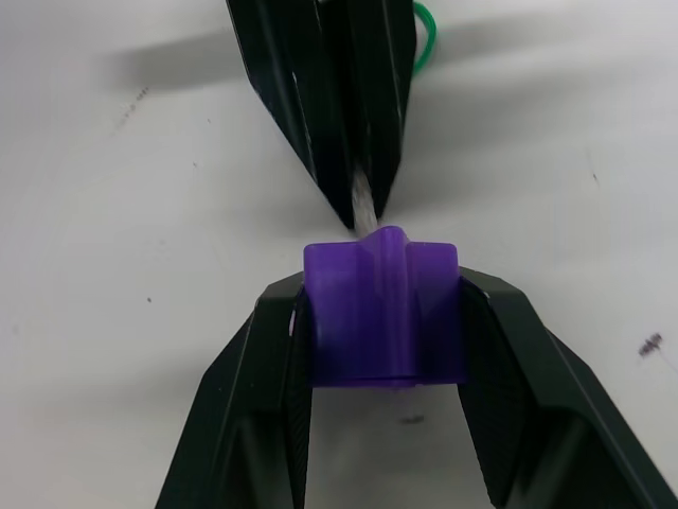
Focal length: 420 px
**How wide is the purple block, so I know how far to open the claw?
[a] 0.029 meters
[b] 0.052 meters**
a

